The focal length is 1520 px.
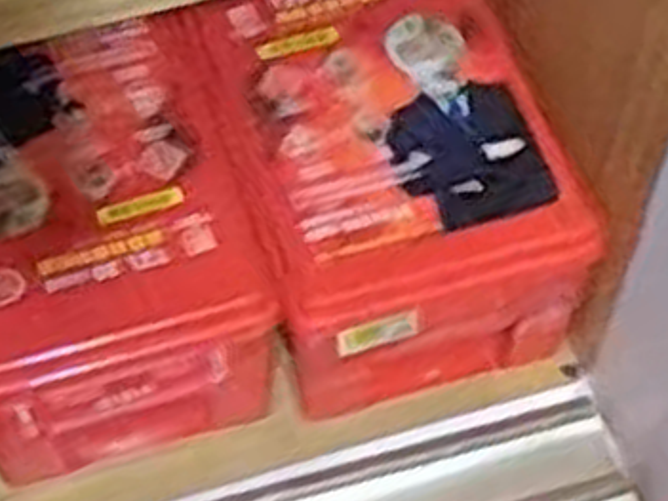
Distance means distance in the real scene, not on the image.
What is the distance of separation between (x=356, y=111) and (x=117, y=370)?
151mm

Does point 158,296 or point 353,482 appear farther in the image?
point 353,482

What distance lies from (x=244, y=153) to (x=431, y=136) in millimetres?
79

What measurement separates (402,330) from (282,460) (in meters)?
0.098

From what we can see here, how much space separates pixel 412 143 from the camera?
64.0cm

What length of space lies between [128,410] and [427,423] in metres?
0.136

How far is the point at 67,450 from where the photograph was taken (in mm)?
659

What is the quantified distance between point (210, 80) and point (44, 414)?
0.159 metres

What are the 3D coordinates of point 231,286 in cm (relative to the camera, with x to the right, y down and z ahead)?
(-4.1, 1.4, 60.2)

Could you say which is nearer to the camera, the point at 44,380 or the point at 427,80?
the point at 44,380

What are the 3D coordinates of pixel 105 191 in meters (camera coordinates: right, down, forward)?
(-0.095, -0.025, 0.630)

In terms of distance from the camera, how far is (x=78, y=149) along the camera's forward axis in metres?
0.638

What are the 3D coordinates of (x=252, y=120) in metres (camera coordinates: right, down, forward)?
(-0.035, -0.055, 0.645)

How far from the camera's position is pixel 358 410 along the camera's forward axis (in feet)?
2.267

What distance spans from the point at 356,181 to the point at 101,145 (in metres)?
0.110

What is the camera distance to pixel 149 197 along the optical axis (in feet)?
2.058

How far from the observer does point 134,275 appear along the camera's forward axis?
2.007 ft

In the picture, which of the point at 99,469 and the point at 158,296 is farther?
the point at 99,469

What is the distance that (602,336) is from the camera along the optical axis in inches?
26.78

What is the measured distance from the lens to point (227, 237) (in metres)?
0.616

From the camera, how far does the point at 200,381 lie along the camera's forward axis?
644mm
